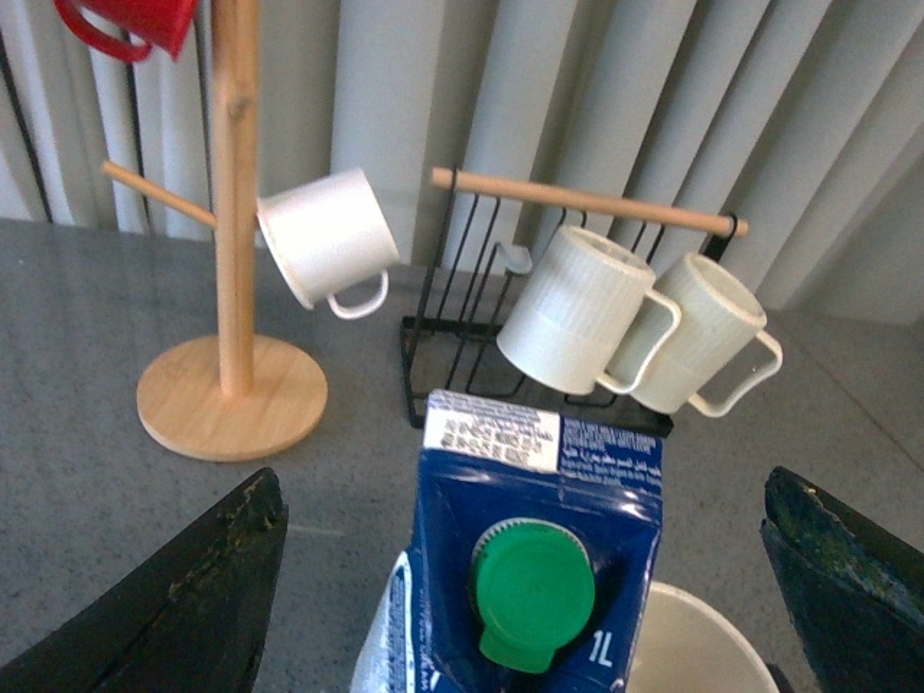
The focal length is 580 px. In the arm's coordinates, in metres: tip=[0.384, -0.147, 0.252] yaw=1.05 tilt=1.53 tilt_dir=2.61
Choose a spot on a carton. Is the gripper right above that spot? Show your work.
Carton: at (537, 484)
Spot straight below the gripper: (432, 668)
Error right in the picture ≈ 0.020 m
Error up in the picture ≈ 0.036 m
Picture right, in the arm's axes = (cos(yaw), sin(yaw)) = (cos(1.05), sin(1.05)) = (0.498, 0.867)
Picture up, in the arm's axes = (-sin(yaw), cos(yaw)) = (-0.867, 0.498)
Move = error right · picture right + error up · picture up = 0.020 · (0.498, 0.867) + 0.036 · (-0.867, 0.498) = (-0.021, 0.035) m
New position = tip + move = (0.384, -0.147) + (-0.021, 0.035) = (0.363, -0.112) m
Length of the move = √((-0.021)² + 0.035²) = 0.041 m
Lined up (within 0.02 m)? 0.041 ≥ 0.02, so no
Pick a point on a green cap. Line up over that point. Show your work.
Green cap: at (534, 595)
Spot straight below the gripper: (432, 668)
Error right in the picture ≈ 0.022 m
Error up in the picture ≈ 0.014 m
Picture right, in the arm's axes = (cos(yaw), sin(yaw)) = (cos(1.05), sin(1.05)) = (0.498, 0.867)
Picture up, in the arm's axes = (-sin(yaw), cos(yaw)) = (-0.867, 0.498)
Move = error right · picture right + error up · picture up = 0.022 · (0.498, 0.867) + 0.014 · (-0.867, 0.498) = (-0.001, 0.026) m
New position = tip + move = (0.384, -0.147) + (-0.001, 0.026) = (0.383, -0.121) m
Length of the move = √((-0.001)² + 0.026²) = 0.026 m
Lined up already (within 0.02 m)? 0.026 ≥ 0.02, so no
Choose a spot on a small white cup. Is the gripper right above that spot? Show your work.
Small white cup: at (329, 238)
Spot straight below the gripper: (432, 668)
Error right in the picture ≈ -0.071 m
Error up in the picture ≈ 0.246 m
Picture right, in the arm's axes = (cos(yaw), sin(yaw)) = (cos(1.05), sin(1.05)) = (0.498, 0.867)
Picture up, in the arm's axes = (-sin(yaw), cos(yaw)) = (-0.867, 0.498)
Move = error right · picture right + error up · picture up = -0.071 · (0.498, 0.867) + 0.246 · (-0.867, 0.498) = (-0.249, 0.061) m
New position = tip + move = (0.384, -0.147) + (-0.249, 0.061) = (0.135, -0.086) m
Length of the move = √((-0.249)² + 0.061²) = 0.256 m
Lined up (within 0.02 m)? 0.256 ≥ 0.02, so no
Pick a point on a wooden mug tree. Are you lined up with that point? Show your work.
Wooden mug tree: at (233, 391)
Spot straight below the gripper: (432, 668)
Error right in the picture ≈ -0.124 m
Error up in the picture ≈ 0.252 m
Picture right, in the arm's axes = (cos(yaw), sin(yaw)) = (cos(1.05), sin(1.05)) = (0.498, 0.867)
Picture up, in the arm's axes = (-sin(yaw), cos(yaw)) = (-0.867, 0.498)
Move = error right · picture right + error up · picture up = -0.124 · (0.498, 0.867) + 0.252 · (-0.867, 0.498) = (-0.280, 0.018) m
New position = tip + move = (0.384, -0.147) + (-0.280, 0.018) = (0.104, -0.129) m
Length of the move = √((-0.280)² + 0.018²) = 0.281 m
Lined up (within 0.02 m)? 0.281 ≥ 0.02, so no
